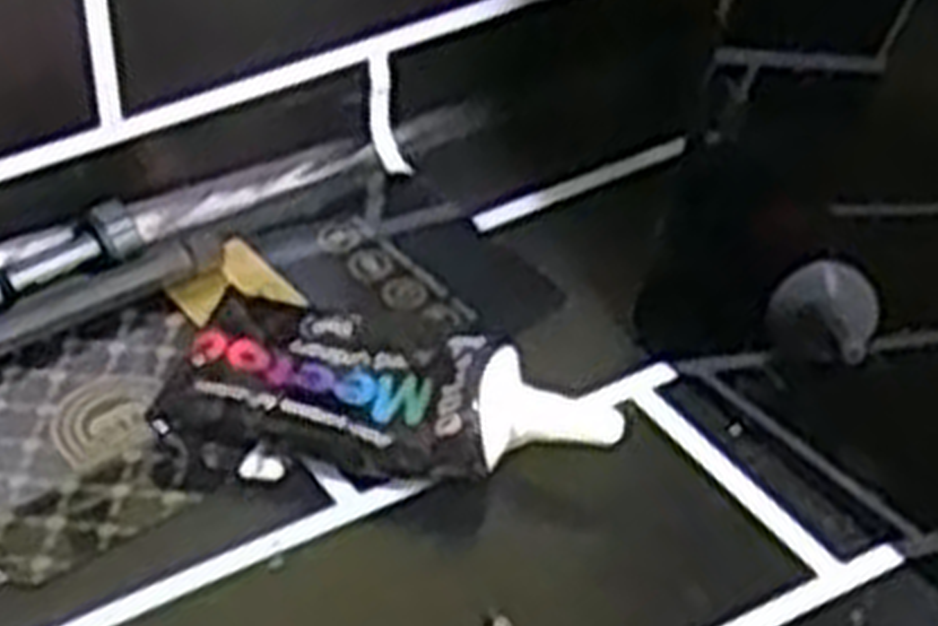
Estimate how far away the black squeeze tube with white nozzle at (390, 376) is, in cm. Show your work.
Edges: (172, 367), (621, 442)
Actual size ≈ 10.3 cm
Size in pixels = √((621 - 172)² + (442 - 367)²) = 455 px
Focal length ≈ 1800 px
Distance from the camera = focal length · actual size / size in pixels = 1800 · 10.3 / 455 = 40.7 cm
